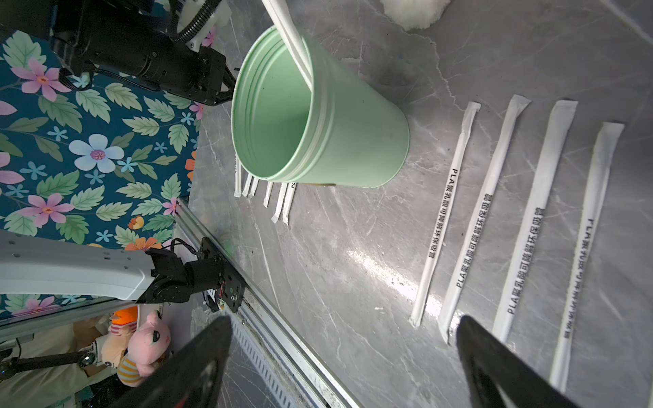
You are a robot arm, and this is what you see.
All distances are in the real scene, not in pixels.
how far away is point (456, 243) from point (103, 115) 0.77 m.
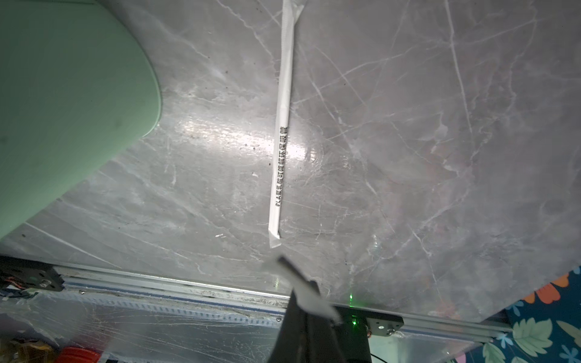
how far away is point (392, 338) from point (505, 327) 0.21 m.
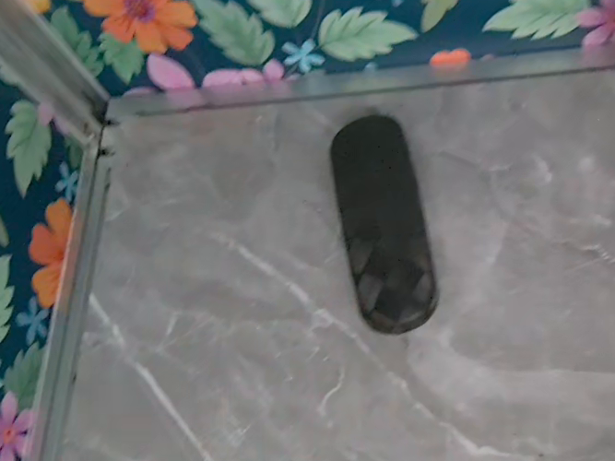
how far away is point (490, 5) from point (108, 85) 0.34 m.
